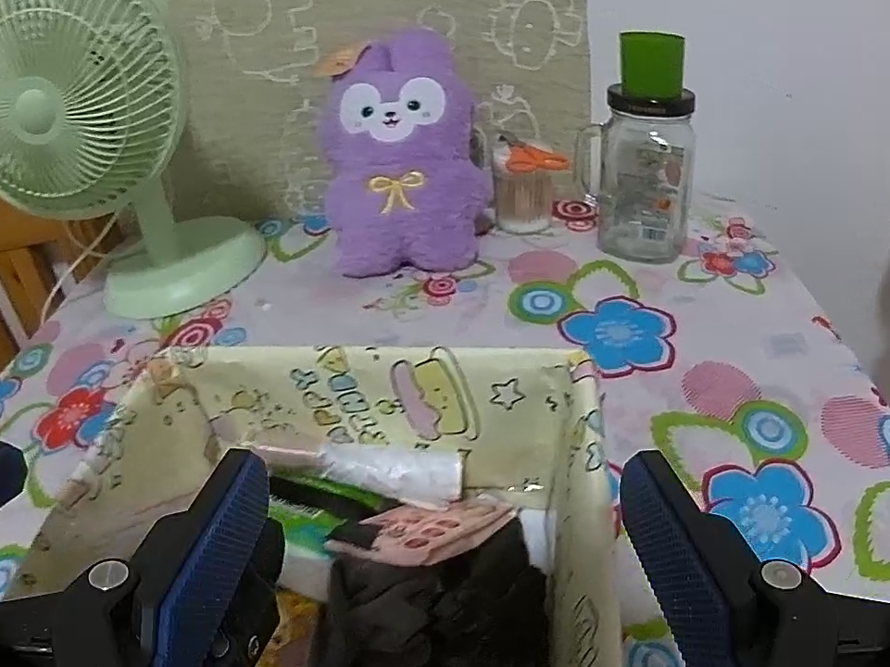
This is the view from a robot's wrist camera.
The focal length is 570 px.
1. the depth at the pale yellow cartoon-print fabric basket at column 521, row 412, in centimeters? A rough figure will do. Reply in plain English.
The pale yellow cartoon-print fabric basket at column 521, row 412 is at a depth of 23 centimeters.
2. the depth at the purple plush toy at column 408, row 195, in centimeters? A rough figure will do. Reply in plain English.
The purple plush toy at column 408, row 195 is at a depth of 45 centimeters.
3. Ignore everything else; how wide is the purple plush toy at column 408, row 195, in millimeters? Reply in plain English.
The real-world width of the purple plush toy at column 408, row 195 is close to 120 millimeters.
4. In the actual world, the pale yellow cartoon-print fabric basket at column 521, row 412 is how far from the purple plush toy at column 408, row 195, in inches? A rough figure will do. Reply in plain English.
As the crow flies, the pale yellow cartoon-print fabric basket at column 521, row 412 to the purple plush toy at column 408, row 195 is 10 inches.
